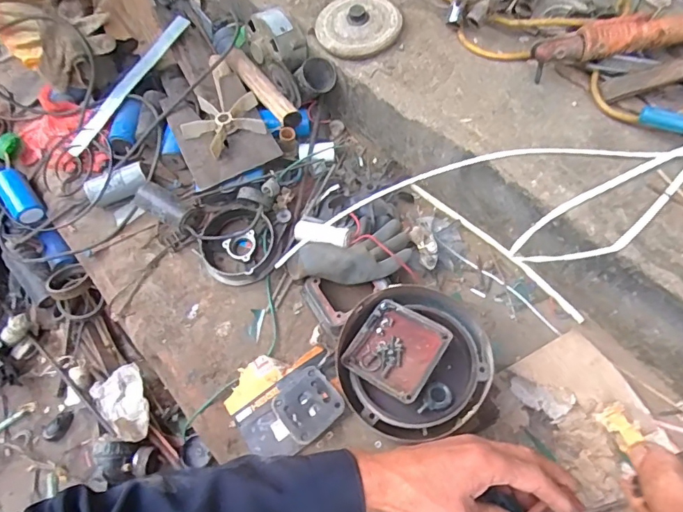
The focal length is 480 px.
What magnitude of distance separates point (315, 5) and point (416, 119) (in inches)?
13.21

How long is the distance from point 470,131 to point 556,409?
40.1cm

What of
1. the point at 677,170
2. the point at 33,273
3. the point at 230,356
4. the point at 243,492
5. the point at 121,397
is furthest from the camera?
the point at 33,273

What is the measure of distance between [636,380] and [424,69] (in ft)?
1.842

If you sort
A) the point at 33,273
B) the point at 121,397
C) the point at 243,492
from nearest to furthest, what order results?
the point at 243,492
the point at 121,397
the point at 33,273

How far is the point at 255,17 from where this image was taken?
852 millimetres

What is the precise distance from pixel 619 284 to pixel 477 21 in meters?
0.461

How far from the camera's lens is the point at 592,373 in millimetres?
650

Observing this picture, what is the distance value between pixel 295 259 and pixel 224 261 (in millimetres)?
155

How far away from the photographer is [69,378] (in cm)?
89.7

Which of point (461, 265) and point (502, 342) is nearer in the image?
point (502, 342)

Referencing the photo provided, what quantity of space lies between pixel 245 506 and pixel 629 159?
2.001 ft

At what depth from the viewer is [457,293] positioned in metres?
0.742

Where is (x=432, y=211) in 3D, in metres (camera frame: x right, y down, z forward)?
(0.157, -0.077, 0.820)

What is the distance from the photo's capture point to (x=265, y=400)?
69.6cm

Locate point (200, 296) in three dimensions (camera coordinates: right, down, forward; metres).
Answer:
(-0.231, 0.066, 0.794)

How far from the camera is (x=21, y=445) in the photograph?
0.872m

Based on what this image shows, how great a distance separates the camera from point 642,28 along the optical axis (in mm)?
654

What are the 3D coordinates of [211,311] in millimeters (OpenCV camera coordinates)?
(-210, 90, 781)

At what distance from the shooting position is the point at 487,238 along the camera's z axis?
0.773 m

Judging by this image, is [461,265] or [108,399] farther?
[108,399]

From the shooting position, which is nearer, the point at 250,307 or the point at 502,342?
the point at 502,342

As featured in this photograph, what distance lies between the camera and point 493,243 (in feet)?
2.531
